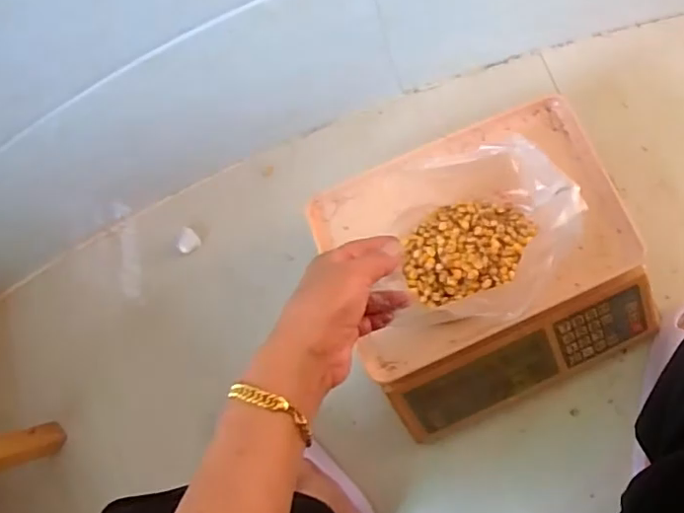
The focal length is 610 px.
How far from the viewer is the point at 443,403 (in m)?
0.687

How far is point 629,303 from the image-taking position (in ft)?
2.102

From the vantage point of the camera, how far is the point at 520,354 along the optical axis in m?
0.670

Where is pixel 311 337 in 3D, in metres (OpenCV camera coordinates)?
(-0.019, 0.048, 0.373)

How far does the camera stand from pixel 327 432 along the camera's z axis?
75.9 cm

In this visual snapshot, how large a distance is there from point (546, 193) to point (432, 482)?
0.416m

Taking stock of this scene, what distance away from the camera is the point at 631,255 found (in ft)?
1.983

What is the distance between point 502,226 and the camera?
644 mm

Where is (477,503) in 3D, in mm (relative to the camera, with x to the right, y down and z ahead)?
(151, 300, 690)

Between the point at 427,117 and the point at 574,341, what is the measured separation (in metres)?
0.378

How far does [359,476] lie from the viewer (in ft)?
2.410

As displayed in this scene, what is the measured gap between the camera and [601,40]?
0.803 meters

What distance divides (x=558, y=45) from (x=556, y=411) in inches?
20.42

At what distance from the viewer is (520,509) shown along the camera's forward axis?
0.674 m

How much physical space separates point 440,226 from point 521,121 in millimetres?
164

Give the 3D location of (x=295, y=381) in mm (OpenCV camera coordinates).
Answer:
(-30, 73, 363)
